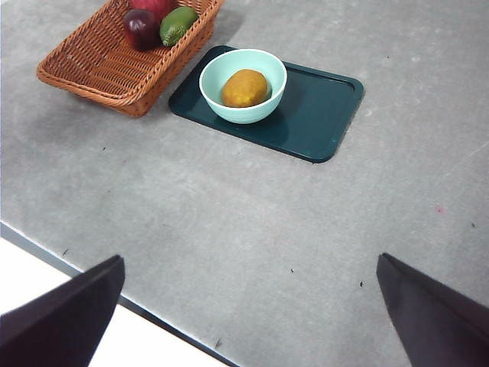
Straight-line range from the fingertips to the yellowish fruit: 386 millimetres.
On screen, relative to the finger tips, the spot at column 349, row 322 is lower.
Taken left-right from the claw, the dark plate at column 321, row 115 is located 101 millimetres to the right.
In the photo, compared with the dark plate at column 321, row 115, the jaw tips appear lower.
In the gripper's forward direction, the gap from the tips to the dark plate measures 391 millimetres.
